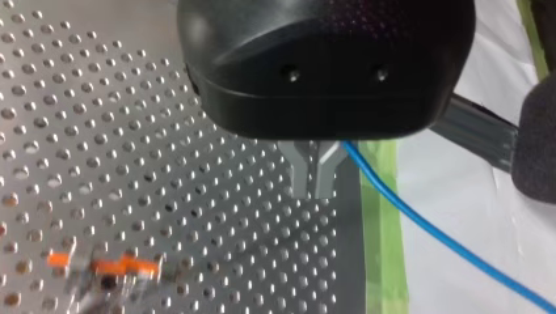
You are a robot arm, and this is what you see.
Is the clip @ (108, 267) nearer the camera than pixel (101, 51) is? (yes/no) yes
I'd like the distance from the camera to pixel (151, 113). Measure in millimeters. 324 mm
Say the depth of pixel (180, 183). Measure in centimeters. 31.5 cm
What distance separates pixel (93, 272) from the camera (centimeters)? 26.2 cm
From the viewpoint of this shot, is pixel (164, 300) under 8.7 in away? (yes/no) no
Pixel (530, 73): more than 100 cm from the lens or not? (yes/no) no
